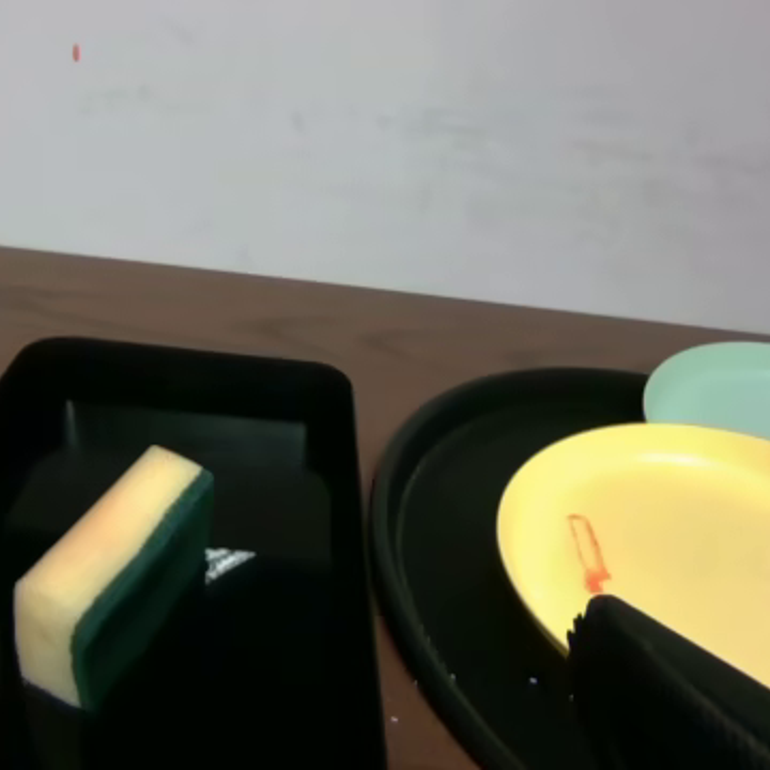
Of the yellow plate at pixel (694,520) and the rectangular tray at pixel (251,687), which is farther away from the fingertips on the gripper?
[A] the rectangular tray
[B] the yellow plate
B

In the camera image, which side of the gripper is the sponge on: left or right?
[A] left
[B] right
A

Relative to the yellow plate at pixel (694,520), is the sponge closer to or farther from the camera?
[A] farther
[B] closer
B

